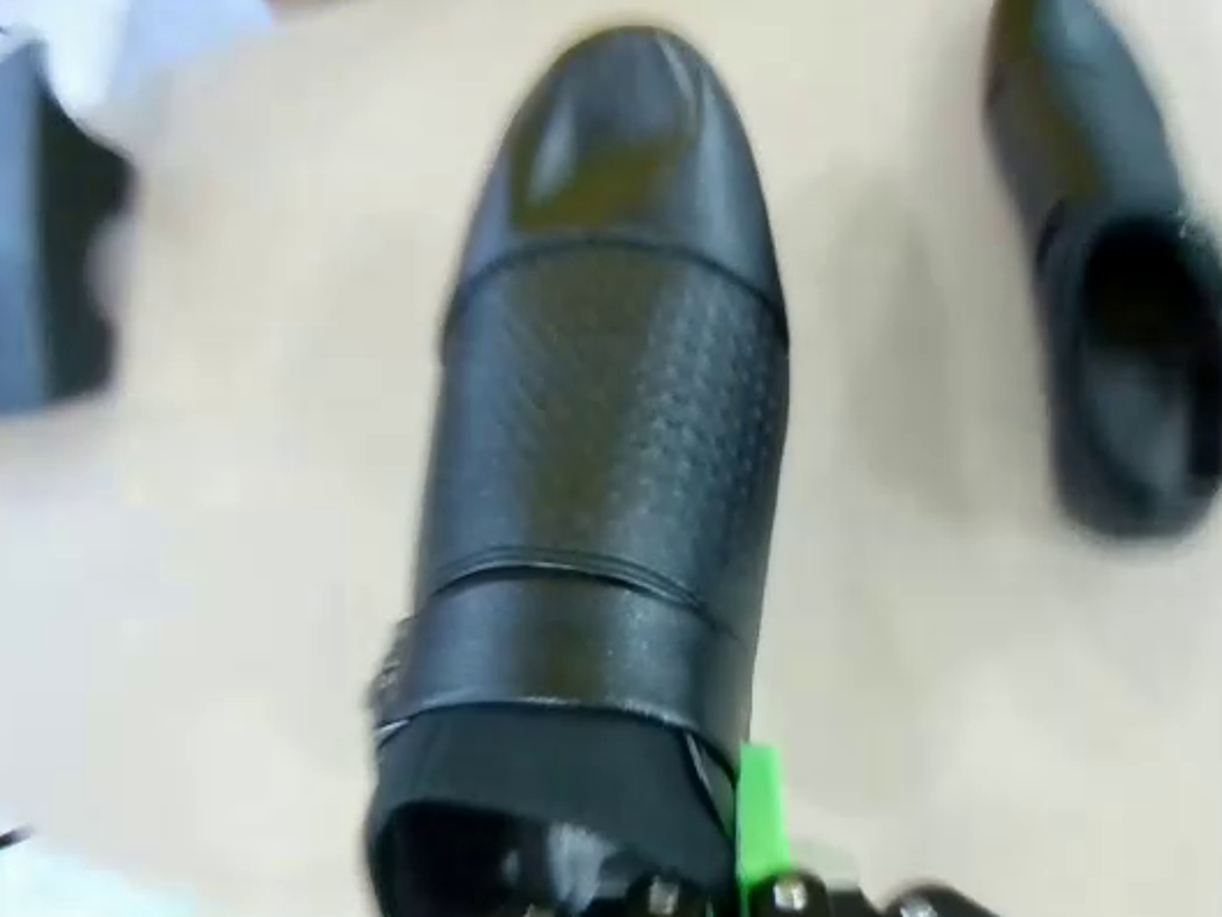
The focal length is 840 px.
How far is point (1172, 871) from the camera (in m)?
0.351
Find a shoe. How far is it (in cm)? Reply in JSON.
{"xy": [563, 695], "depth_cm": 12.1}
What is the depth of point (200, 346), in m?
0.425
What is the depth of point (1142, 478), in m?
0.263
